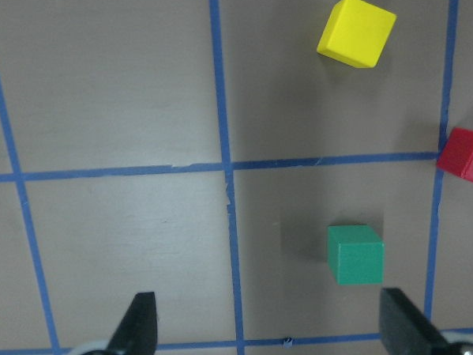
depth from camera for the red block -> roughly 376 mm
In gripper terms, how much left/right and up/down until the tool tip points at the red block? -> right 219 mm and up 42 mm
